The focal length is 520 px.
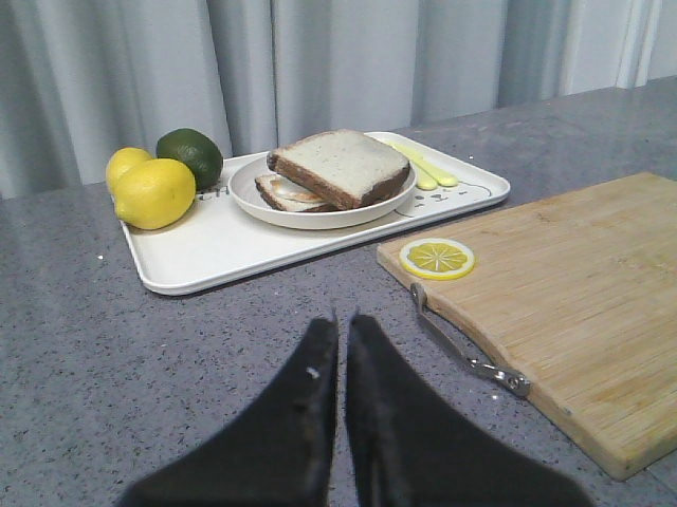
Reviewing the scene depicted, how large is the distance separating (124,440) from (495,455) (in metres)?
0.271

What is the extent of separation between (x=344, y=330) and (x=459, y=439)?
0.970ft

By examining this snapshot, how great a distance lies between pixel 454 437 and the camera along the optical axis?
0.070 metres

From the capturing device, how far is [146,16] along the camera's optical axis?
23.78 inches

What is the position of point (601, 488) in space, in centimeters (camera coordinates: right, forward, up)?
(12.6, 25.0, -12.4)

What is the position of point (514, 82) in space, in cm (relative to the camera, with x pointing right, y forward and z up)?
(30.7, 91.4, 25.8)

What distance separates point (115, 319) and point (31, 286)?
102 millimetres

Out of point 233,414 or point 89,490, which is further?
point 233,414

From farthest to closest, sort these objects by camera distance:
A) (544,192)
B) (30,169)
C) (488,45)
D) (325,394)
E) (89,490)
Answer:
(488,45) → (30,169) → (544,192) → (89,490) → (325,394)

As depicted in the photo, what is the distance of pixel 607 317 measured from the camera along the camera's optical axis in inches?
13.49

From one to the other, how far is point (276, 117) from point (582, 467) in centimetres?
57.6

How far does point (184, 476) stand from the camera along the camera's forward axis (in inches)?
2.39

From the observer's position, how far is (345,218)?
0.466 metres

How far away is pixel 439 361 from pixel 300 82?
1.626 feet

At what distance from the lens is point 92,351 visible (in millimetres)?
352

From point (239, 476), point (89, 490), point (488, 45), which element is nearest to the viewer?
point (239, 476)

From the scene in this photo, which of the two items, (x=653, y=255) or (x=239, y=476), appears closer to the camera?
(x=239, y=476)

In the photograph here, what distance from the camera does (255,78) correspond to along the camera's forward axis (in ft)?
2.213

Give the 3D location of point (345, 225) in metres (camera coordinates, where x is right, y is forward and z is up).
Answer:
(0.006, 0.478, 0.004)

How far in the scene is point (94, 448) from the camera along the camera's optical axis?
28.0cm

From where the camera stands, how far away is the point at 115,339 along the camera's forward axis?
0.363m

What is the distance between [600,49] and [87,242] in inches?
34.72

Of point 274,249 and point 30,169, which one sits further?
point 30,169
